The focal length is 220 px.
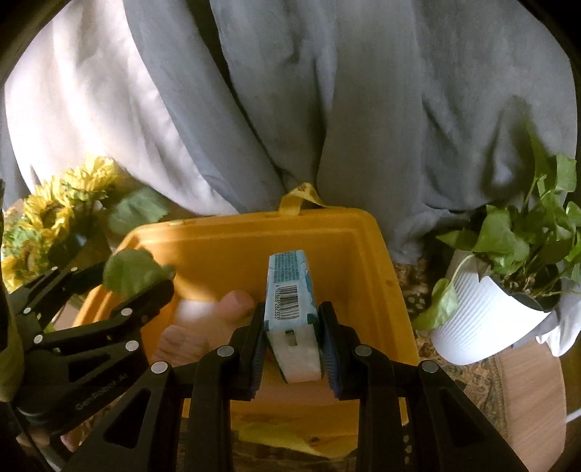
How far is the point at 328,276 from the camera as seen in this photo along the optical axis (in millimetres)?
258

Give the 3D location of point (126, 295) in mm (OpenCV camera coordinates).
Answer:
(-119, 33, 125)

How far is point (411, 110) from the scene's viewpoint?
150 millimetres

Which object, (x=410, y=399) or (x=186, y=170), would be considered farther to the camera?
(x=186, y=170)

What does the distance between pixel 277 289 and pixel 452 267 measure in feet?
0.54

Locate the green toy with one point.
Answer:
(132, 271)

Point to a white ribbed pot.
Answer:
[486,320]

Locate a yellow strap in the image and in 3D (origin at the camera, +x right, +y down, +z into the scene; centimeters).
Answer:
(301, 198), at (0.7, -4.9, 21.2)

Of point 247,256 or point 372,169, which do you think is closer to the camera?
point 372,169

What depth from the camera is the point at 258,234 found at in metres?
0.23

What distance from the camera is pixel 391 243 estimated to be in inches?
12.07

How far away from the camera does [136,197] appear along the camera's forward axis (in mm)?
250

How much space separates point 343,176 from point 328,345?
175mm

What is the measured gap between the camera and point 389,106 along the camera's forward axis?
0.15 metres

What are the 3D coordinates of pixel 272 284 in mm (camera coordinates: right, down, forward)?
(-12, 19, 123)

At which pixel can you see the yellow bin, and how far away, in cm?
(254,232), 22.9 cm

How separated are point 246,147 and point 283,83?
0.265 ft

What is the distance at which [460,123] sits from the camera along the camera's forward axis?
0.572ft

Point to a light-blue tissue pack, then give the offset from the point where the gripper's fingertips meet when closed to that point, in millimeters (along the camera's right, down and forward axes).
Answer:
(290, 291), offset (-3, -15, -13)

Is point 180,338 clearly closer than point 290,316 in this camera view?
No

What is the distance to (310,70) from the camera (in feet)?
0.58

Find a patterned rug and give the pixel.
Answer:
(472, 378)

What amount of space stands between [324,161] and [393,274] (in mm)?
134
